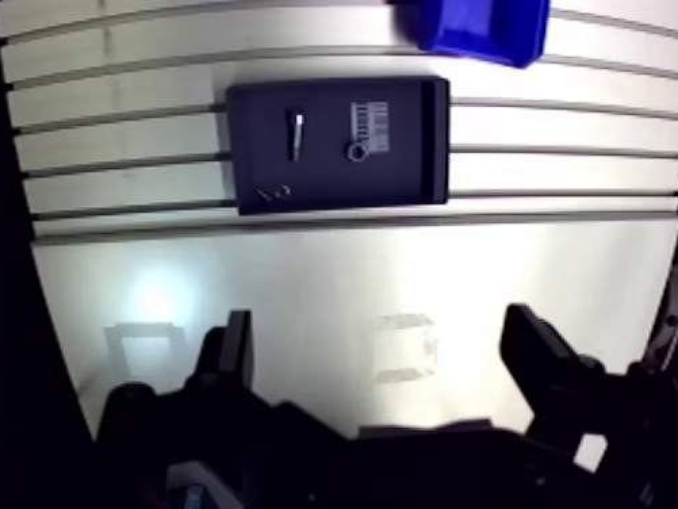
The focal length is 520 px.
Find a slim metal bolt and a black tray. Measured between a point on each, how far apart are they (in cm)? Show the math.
Slim metal bolt: at (297, 129), depth ≈ 48.8 cm
Black tray: at (409, 169), depth ≈ 51.0 cm
Gap in the image plane ≈ 11.9 cm
Depth gap = 51.0 - 48.8 = 2.2 cm
Straight-line distance = √(gap in the image plane² + depth gap²) = √(11.9² + 2.2²) = 12.1 cm
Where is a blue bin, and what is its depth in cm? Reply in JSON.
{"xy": [475, 26], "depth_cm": 45.1}
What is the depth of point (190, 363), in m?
0.604
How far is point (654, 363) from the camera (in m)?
0.618
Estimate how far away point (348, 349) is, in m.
0.598
